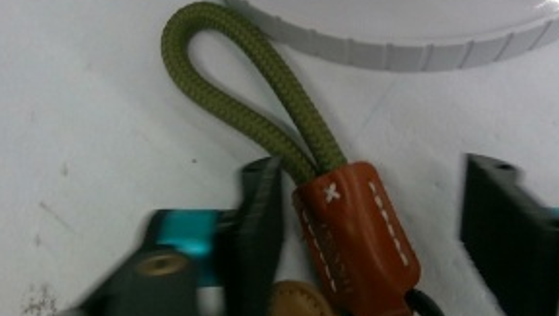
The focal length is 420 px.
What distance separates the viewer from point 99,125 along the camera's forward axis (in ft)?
0.437

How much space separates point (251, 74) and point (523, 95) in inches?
3.08

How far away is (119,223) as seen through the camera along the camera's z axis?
0.414ft

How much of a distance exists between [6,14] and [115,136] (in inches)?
2.23

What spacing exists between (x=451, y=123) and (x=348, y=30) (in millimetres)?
38

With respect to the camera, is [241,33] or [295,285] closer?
[295,285]

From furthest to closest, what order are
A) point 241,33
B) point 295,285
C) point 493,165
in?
point 241,33, point 295,285, point 493,165

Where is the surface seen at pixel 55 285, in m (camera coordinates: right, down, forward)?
(-0.063, 0.037, 0.126)

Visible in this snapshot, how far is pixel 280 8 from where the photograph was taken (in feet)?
0.381

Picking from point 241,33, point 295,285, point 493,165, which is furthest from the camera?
point 241,33

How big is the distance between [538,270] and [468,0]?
76mm

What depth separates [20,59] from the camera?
14.2 centimetres

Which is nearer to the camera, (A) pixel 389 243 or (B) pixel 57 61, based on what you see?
(A) pixel 389 243

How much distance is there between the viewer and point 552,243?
0.192 feet

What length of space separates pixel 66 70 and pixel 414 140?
4.23 inches

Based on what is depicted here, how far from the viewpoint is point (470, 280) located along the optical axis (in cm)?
10.6

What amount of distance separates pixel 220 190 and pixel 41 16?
8.2cm

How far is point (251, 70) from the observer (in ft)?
0.419

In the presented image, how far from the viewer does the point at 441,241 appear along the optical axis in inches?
4.28

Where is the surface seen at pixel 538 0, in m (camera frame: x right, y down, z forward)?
(0.068, -0.041, 0.104)

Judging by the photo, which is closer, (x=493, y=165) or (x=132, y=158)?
(x=493, y=165)

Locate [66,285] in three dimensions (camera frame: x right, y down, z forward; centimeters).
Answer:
(-6.0, 3.6, 12.6)

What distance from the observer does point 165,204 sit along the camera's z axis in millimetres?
125
